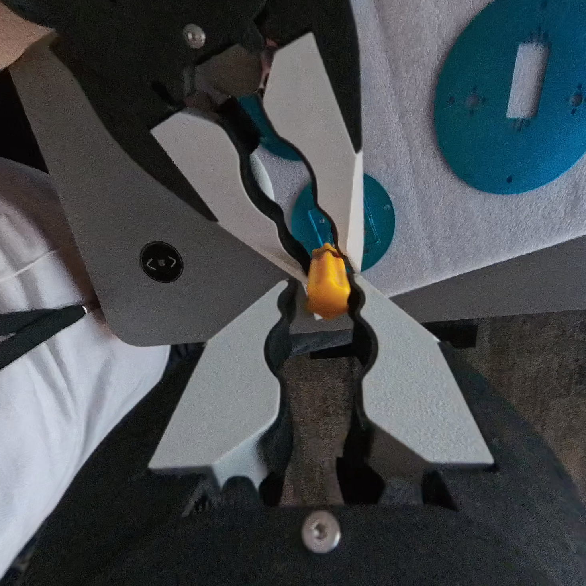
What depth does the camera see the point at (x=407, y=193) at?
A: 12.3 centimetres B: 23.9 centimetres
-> B
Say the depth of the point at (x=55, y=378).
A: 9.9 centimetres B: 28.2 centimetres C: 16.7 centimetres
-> B
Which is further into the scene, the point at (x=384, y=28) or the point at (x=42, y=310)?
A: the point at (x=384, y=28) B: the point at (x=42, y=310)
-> B
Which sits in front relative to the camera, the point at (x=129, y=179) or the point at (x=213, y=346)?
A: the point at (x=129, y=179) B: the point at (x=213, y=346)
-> B
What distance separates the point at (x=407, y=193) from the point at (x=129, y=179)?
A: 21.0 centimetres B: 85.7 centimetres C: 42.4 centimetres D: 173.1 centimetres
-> A
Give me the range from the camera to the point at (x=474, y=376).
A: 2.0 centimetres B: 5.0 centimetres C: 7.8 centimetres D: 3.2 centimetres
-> C
